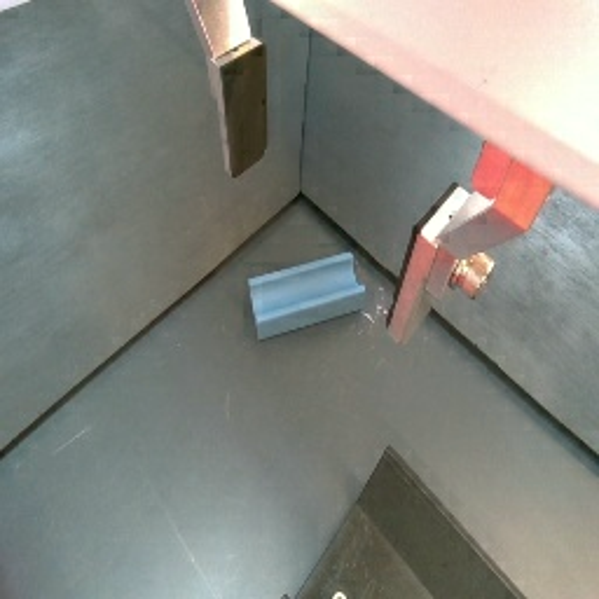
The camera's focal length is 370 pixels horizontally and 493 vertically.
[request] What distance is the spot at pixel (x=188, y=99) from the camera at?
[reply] Around 337 millimeters.
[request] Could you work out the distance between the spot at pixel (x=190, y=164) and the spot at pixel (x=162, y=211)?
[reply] Around 43 millimeters.
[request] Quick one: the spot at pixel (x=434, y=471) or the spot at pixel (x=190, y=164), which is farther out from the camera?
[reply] The spot at pixel (x=190, y=164).
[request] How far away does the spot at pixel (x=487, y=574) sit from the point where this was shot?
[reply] Around 217 millimeters.
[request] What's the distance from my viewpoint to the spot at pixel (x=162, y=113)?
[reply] Around 326 millimeters.
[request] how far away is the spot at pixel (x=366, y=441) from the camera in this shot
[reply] Around 289 millimeters.
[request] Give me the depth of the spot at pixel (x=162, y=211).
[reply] Around 330 millimeters.
